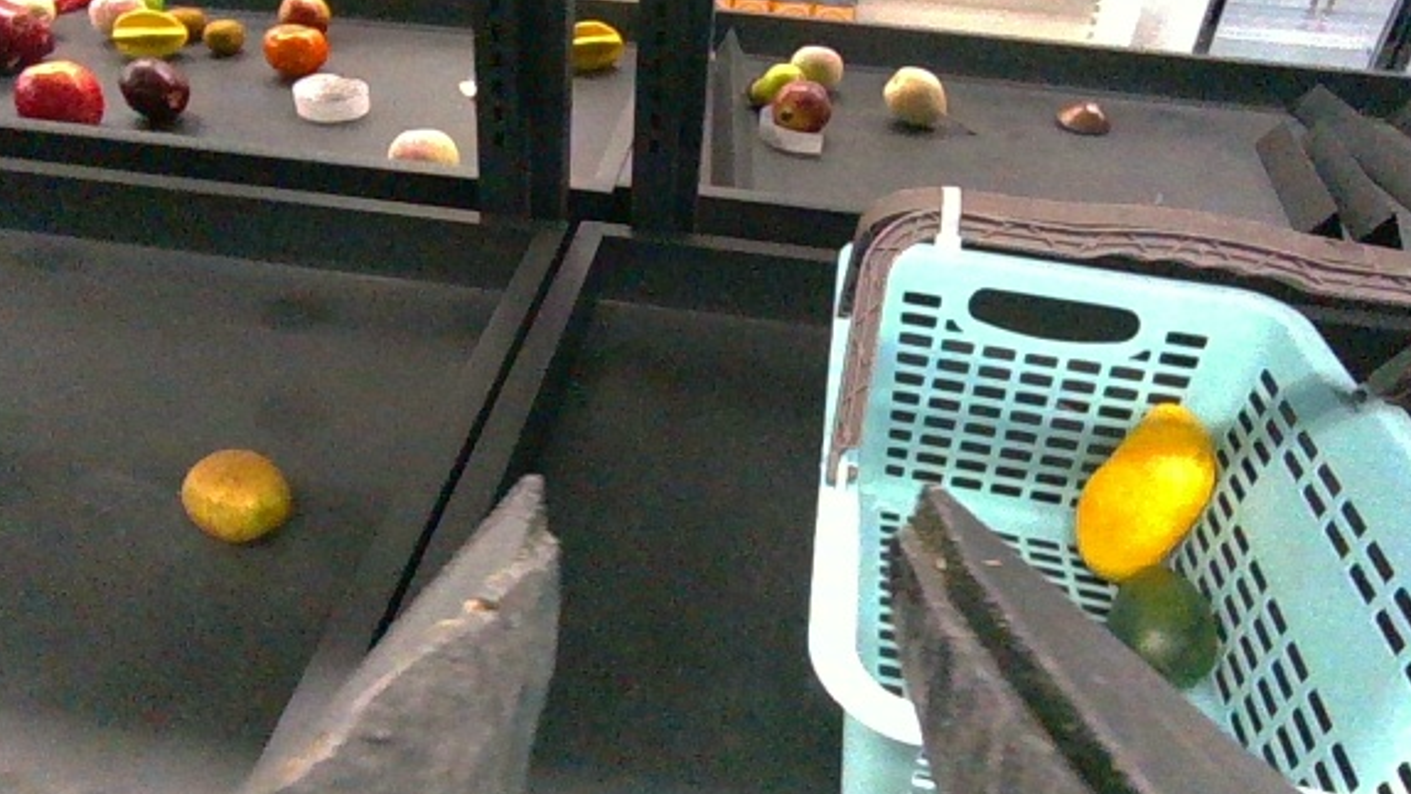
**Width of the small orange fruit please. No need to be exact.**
Around 7 cm across.

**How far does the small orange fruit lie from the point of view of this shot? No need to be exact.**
The small orange fruit sits about 66 cm away.

